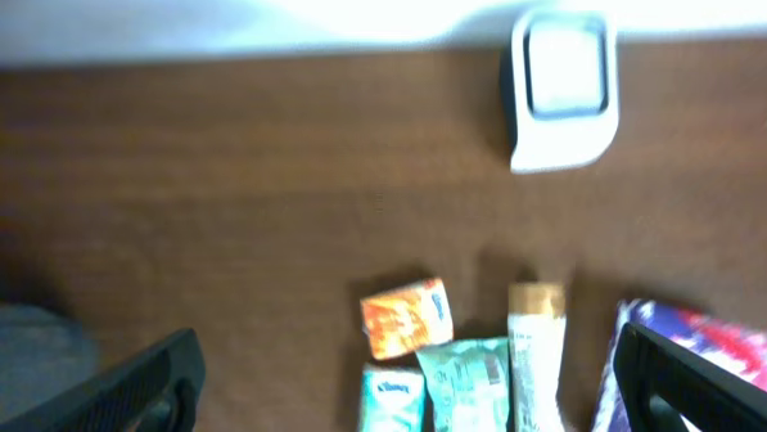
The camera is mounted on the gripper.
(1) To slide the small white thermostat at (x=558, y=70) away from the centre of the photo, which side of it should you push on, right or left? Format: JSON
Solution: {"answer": "left"}
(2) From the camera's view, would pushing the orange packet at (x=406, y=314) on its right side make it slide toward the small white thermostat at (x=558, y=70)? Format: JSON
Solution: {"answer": "no"}
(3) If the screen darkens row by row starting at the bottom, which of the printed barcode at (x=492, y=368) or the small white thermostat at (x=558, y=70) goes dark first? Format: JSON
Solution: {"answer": "the printed barcode"}
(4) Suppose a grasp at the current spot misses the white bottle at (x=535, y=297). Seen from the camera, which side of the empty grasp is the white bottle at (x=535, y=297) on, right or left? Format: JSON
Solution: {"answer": "right"}
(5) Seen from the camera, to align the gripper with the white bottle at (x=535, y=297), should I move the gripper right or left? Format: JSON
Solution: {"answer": "right"}
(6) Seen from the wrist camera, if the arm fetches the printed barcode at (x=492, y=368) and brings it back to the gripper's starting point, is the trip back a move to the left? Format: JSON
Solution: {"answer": "yes"}
